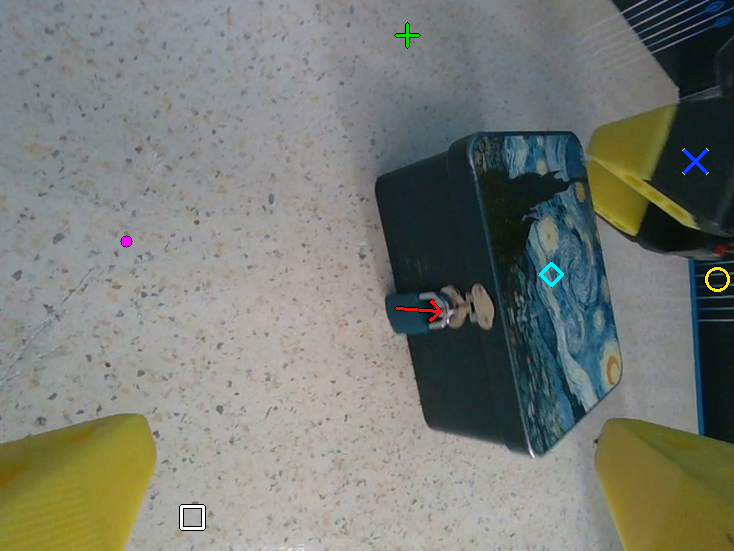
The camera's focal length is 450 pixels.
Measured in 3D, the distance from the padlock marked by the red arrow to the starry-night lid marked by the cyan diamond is three inches.
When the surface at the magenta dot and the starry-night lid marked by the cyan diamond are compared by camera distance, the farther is the starry-night lid marked by the cyan diamond.
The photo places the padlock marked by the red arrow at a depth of ten inches.
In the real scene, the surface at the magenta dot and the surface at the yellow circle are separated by thirty-three inches, point to point.
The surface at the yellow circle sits twenty-eight inches from the camera.
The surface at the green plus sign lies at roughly twelve inches from the camera.
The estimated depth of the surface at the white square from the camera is seven inches.
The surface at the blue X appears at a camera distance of eight inches.
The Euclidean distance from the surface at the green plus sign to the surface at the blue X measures eight inches.
